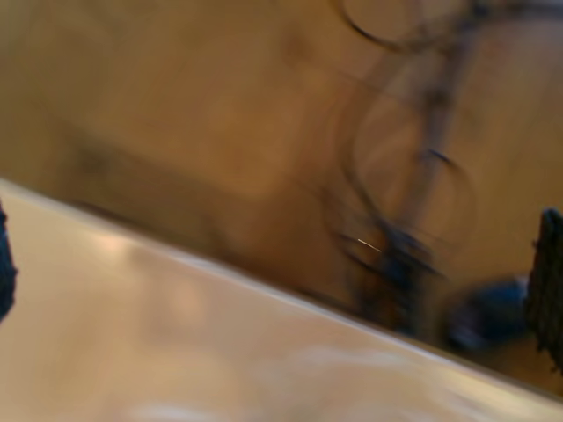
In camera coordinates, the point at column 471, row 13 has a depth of 335 mm.
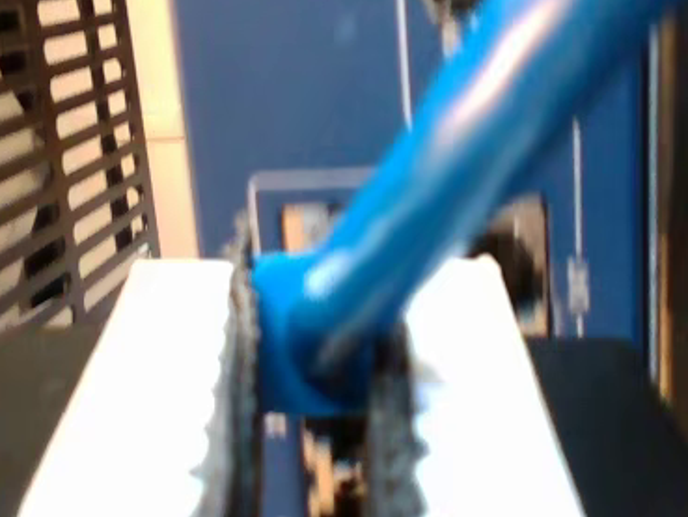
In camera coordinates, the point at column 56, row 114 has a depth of 450 mm.
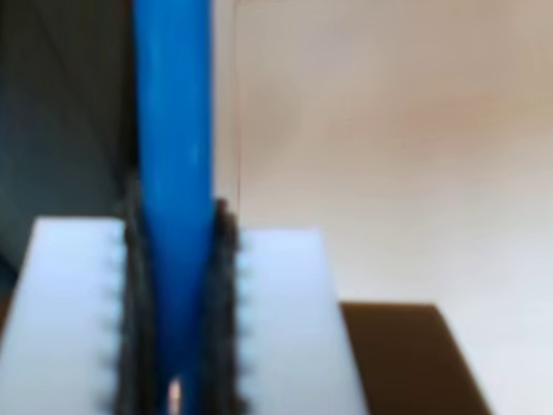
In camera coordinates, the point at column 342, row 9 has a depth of 1972 mm.
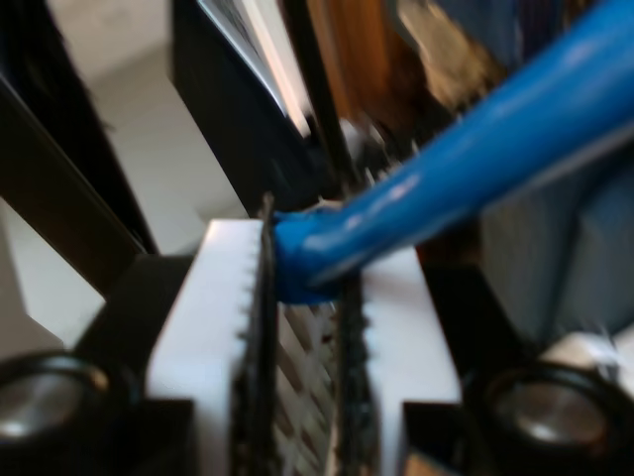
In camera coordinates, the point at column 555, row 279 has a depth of 1191 mm.
